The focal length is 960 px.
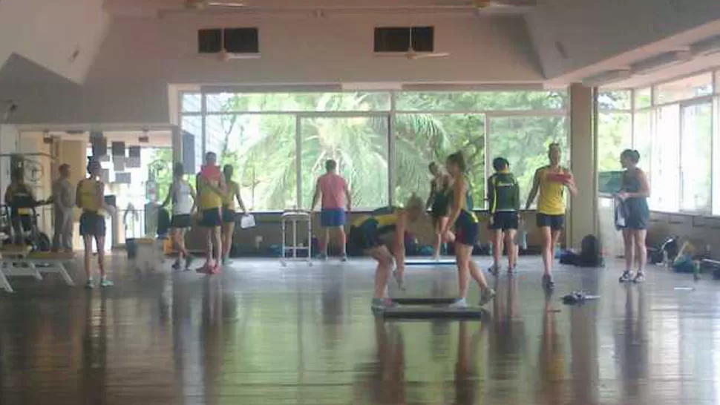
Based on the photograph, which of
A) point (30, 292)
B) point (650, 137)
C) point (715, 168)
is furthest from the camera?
point (650, 137)

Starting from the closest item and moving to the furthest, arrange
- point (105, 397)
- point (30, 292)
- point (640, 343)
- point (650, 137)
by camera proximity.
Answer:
point (105, 397) < point (640, 343) < point (30, 292) < point (650, 137)

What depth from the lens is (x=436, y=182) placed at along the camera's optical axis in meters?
13.8

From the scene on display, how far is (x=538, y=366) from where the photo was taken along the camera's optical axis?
643cm

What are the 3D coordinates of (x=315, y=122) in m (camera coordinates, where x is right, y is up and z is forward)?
(-0.81, 1.45, 17.33)

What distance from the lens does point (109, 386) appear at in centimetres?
596

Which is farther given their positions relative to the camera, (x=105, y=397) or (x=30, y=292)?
(x=30, y=292)

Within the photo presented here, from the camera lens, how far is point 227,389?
5812mm

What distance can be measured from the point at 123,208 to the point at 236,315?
42.1ft

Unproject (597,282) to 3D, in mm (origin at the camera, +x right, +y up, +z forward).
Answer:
(2868, -971, 11570)

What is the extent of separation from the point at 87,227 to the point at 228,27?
5.33m

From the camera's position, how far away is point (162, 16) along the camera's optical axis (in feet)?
50.8

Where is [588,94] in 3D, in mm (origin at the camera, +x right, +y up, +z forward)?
(3891, 1841, 16359)

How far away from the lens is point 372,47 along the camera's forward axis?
15938 millimetres

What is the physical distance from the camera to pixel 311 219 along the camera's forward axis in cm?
1619

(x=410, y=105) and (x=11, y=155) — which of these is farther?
(x=410, y=105)

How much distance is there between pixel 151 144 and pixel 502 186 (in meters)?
11.2

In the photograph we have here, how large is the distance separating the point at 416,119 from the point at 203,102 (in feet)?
12.6

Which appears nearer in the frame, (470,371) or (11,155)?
(470,371)

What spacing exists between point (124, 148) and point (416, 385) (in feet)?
47.1

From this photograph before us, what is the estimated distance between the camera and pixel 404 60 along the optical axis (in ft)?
53.6

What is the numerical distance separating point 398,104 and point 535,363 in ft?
36.8

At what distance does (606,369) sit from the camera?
6.34 meters
